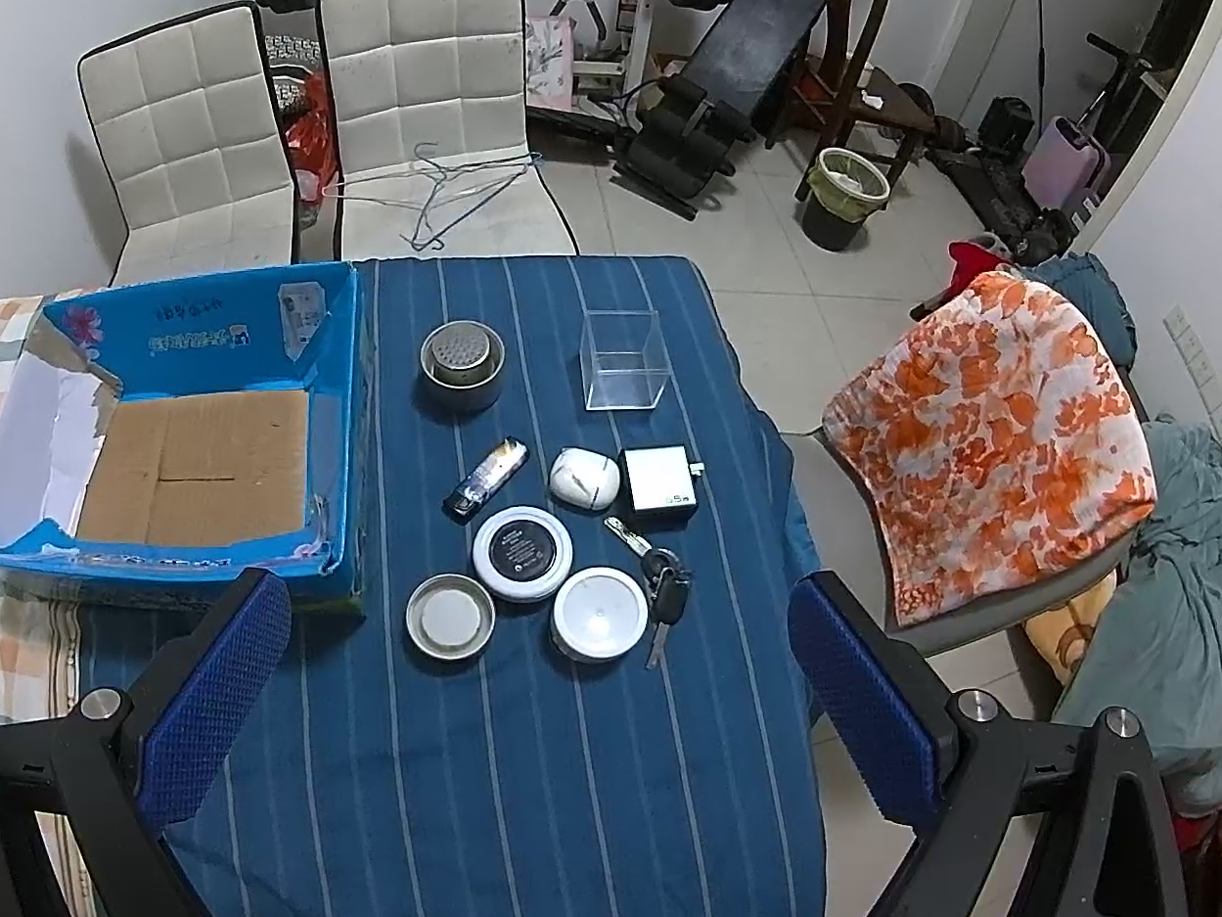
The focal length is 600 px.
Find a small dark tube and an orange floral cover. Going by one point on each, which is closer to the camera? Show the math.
Small dark tube: pixel (485, 481), depth ≈ 47.1 cm
Orange floral cover: pixel (994, 422), depth ≈ 57.1 cm
Compare the depths: 47.1 < 57.1
Closer to the camera: small dark tube
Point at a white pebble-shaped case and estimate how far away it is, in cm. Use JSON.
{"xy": [586, 476], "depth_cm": 46.5}
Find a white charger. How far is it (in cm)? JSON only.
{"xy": [657, 484], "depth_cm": 45.7}
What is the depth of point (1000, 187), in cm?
196.8
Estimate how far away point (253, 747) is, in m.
0.352
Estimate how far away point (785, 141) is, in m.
2.067
